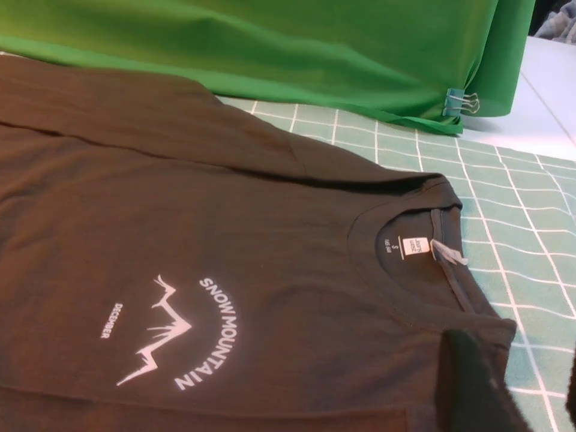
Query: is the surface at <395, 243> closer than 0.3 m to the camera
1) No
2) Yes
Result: 1) No
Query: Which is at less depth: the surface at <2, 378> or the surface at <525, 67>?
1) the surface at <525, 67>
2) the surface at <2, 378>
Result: 2) the surface at <2, 378>
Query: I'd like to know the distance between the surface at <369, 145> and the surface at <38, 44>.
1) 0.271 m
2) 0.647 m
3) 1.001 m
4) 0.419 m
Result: 4) 0.419 m
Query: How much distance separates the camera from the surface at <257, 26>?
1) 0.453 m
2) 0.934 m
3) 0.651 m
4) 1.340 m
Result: 3) 0.651 m
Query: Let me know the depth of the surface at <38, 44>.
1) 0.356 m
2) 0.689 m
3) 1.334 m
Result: 2) 0.689 m
